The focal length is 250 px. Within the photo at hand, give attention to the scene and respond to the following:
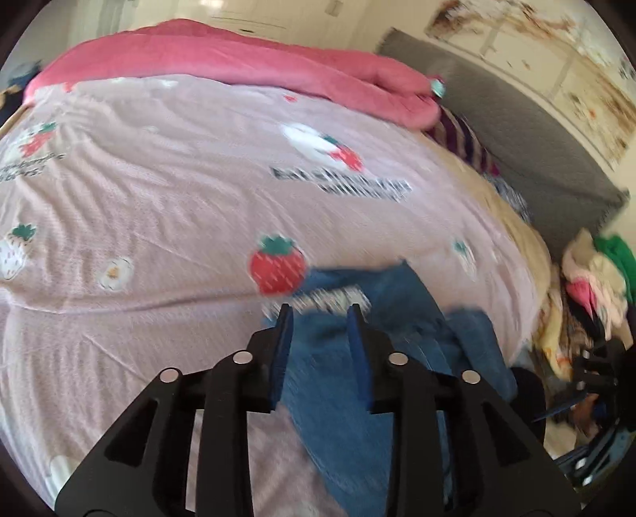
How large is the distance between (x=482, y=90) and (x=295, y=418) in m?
1.760

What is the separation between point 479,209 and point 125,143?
28.10 inches

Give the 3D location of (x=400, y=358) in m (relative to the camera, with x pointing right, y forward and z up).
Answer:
(0.029, 0.076, -0.036)

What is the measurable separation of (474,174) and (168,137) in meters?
1.095

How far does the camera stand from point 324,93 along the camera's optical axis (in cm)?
59.4

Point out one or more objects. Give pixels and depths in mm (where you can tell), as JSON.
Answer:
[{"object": "grey headboard", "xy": [517, 131]}, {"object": "pink duvet", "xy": [239, 64], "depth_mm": 448}]

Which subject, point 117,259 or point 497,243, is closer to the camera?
point 117,259

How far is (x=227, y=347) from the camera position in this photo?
15.9cm

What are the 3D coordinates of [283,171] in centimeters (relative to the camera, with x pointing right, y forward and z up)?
(-4.6, 31.7, 11.2)

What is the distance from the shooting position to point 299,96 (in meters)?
0.526

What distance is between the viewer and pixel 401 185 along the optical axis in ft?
1.389

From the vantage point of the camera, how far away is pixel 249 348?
0.085 m

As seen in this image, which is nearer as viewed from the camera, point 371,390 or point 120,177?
point 371,390

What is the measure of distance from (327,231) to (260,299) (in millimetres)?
117

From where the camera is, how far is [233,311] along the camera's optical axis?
0.584 ft

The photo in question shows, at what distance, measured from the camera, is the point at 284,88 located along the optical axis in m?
0.540

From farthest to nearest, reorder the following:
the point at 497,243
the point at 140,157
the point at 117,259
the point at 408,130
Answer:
the point at 408,130 > the point at 497,243 > the point at 140,157 > the point at 117,259

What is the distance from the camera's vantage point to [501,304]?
1.014 ft
